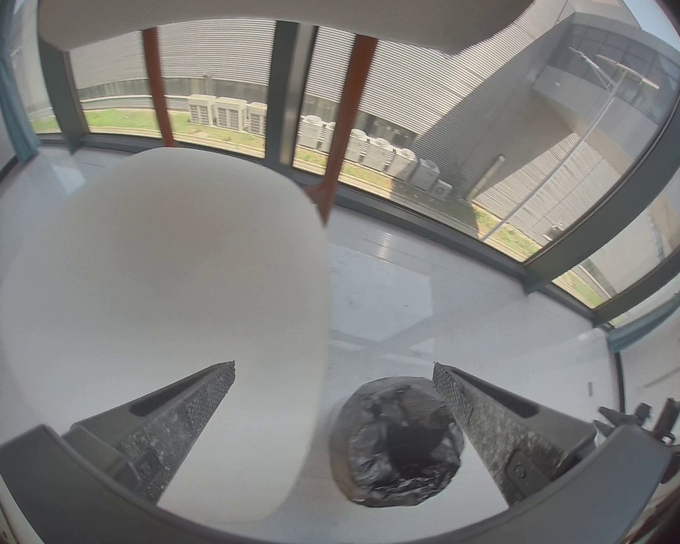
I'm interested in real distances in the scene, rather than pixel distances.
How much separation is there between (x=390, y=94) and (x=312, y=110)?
0.258m

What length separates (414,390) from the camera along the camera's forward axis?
0.354 metres

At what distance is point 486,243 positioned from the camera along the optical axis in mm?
940

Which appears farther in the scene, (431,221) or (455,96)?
(431,221)

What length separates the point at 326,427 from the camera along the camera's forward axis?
18.68 inches

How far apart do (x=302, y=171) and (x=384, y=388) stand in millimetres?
804

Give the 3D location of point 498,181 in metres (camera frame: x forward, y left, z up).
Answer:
(0.681, -0.629, 0.349)

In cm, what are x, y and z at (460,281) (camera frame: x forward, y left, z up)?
(86.4, -53.1, -4.6)

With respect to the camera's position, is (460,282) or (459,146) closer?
(459,146)

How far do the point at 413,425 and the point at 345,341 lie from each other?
30.6 centimetres

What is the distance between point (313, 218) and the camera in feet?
0.723

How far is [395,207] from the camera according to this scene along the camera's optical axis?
0.868 metres

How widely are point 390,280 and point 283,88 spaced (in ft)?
2.235

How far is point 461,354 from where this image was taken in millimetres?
693

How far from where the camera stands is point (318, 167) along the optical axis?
2.572ft

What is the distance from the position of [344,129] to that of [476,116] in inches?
24.47

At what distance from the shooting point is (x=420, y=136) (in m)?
0.616

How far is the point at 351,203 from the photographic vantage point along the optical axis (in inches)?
32.61

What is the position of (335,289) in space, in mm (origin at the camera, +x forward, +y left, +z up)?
(695, 14, -57)

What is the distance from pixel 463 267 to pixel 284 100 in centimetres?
96.3
